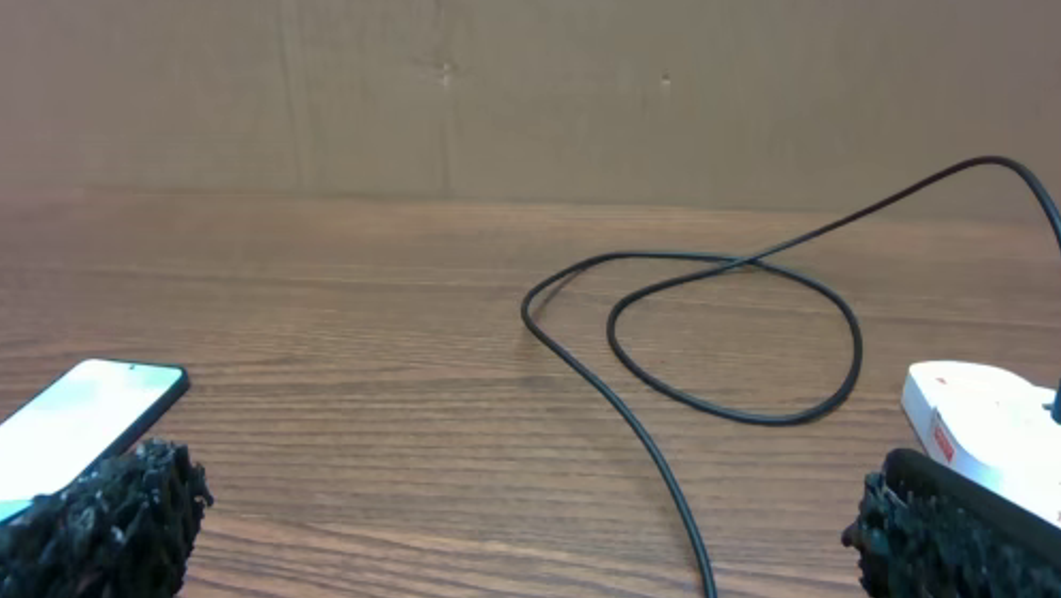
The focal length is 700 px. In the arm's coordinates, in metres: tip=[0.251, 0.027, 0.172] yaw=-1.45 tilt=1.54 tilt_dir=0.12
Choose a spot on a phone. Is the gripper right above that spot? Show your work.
Phone: at (73, 426)
Spot straight below the gripper: below the picture
Error right in the picture ≈ -0.254 m
Error up in the picture ≈ 0.209 m
Picture right, in the arm's axes = (cos(yaw), sin(yaw)) = (cos(-1.45), sin(-1.45)) = (0.121, -0.993)
Picture up, in the arm's axes = (-sin(yaw), cos(yaw)) = (0.993, 0.121)
Move = error right × picture right + error up × picture up = -0.254 × (0.121, -0.993) + 0.209 × (0.993, 0.121) = (0.177, 0.278) m
New position = tip + move = (0.251, 0.027) + (0.177, 0.278) = (0.428, 0.305) m
Length of the move = √(0.177² + 0.278²) = 0.330 m
Lined up (within 0.02 m)? 0.330 ≥ 0.02, so no
